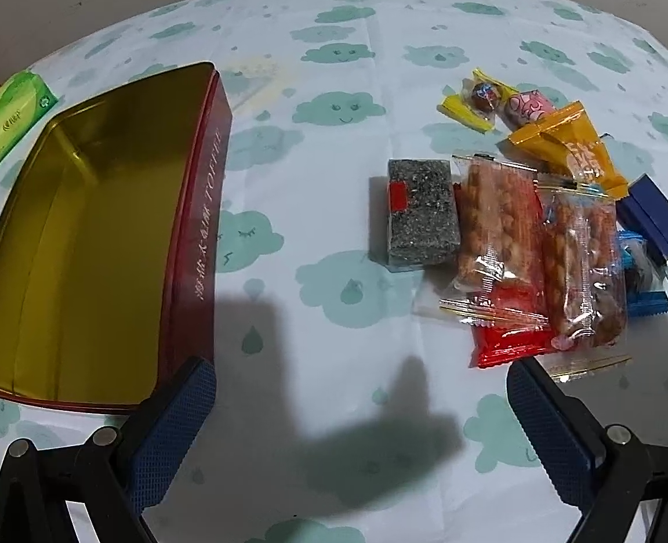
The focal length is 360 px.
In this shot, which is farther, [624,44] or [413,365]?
[624,44]

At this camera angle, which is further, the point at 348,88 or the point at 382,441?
the point at 348,88

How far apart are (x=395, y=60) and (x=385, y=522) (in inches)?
13.65

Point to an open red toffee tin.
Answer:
(73, 246)

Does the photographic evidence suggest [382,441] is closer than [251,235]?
Yes

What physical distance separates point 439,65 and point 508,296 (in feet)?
0.776

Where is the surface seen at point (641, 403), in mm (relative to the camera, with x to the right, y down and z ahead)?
(176, 80, 140)

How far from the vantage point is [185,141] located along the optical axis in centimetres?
25.5

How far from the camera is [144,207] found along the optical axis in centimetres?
23.0

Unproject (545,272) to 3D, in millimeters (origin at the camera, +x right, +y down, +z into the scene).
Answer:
(103, 1, 154)

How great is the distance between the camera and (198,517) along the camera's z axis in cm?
14.1

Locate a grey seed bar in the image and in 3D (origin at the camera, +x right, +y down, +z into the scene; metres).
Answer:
(418, 210), at (0.043, -0.031, 0.177)

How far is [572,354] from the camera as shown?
0.507 ft

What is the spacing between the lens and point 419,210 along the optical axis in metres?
0.177

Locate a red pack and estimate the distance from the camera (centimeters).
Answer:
(508, 344), 15.6 centimeters

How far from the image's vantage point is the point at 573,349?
0.476 feet

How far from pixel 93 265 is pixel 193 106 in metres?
0.146

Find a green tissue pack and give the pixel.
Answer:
(13, 118)

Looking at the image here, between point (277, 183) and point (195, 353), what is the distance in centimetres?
12.1

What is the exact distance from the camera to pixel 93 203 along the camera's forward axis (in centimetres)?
23.9

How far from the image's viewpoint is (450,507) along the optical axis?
5.34 inches
